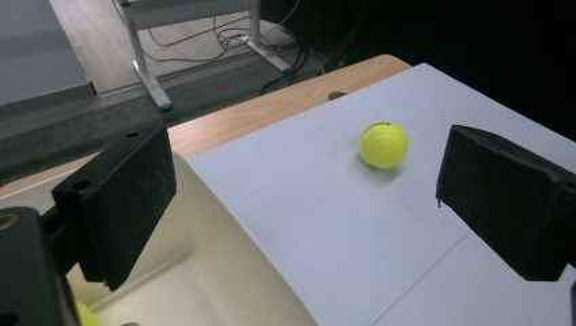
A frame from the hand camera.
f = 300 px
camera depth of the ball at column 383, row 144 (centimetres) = 38.9
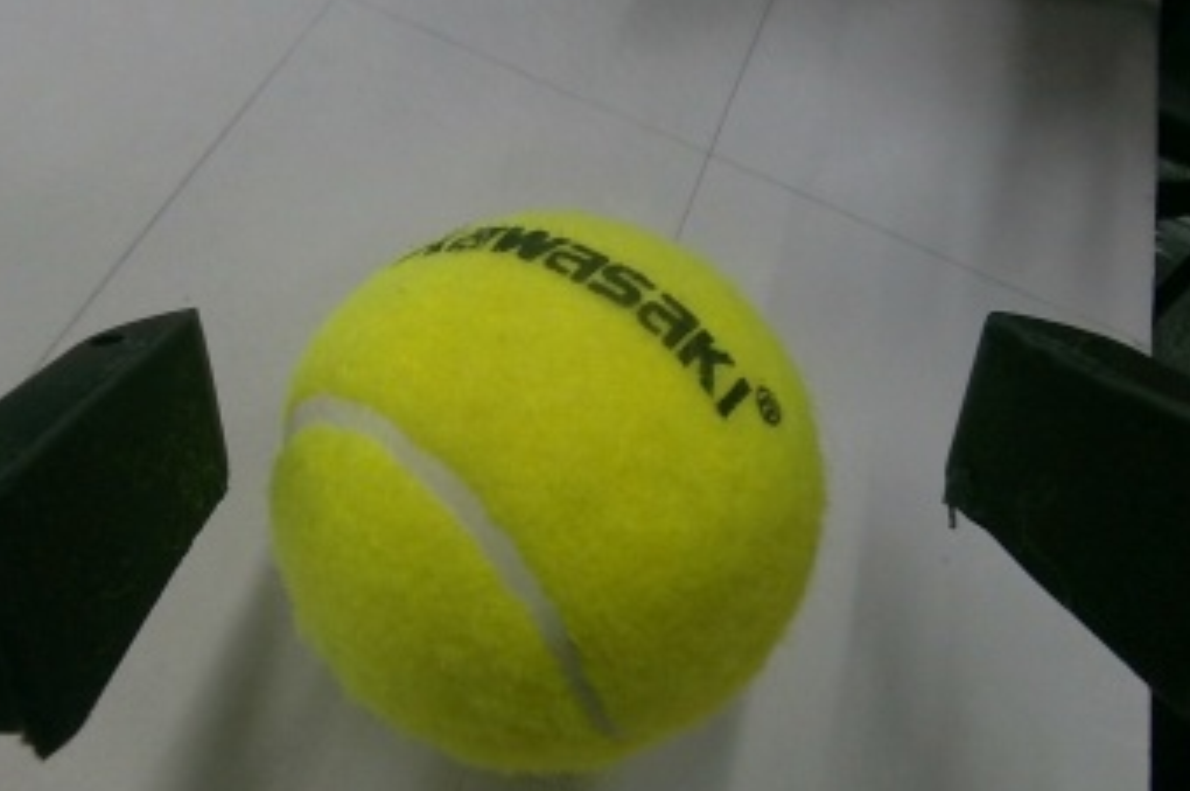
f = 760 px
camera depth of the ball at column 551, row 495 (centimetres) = 6.6
